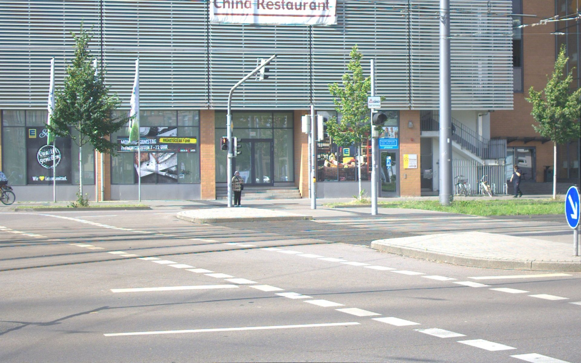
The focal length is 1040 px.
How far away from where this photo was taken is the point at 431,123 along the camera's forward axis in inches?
2317

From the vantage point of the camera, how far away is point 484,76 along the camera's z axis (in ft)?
183

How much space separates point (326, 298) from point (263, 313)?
47.6 inches

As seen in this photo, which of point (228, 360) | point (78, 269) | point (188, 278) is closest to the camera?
point (228, 360)

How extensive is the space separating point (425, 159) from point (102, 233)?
35201mm

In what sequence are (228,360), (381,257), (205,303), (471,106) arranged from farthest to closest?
1. (471,106)
2. (381,257)
3. (205,303)
4. (228,360)

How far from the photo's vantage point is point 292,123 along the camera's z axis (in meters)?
56.7

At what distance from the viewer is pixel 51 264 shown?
48.6ft

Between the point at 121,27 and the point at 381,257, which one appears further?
the point at 121,27

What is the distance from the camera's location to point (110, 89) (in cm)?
4448

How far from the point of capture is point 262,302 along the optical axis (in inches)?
430

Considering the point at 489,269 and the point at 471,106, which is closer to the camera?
the point at 489,269

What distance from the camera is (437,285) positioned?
12450 millimetres

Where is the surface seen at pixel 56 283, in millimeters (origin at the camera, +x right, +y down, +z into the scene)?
(-2773, 1254, 12377)

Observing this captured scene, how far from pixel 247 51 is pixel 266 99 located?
2652mm

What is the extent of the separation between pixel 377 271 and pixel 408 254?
2.69 metres

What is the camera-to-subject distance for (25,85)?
5159 cm

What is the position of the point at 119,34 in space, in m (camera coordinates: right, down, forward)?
(-8.49, -7.16, 52.20)

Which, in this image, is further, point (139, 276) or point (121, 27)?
point (121, 27)

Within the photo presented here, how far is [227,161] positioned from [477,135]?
1405 centimetres

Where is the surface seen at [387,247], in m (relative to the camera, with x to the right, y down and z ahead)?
(1.66, 1.17, 17.47)

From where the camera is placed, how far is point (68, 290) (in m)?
11.8

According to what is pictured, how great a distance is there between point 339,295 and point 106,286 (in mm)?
2765
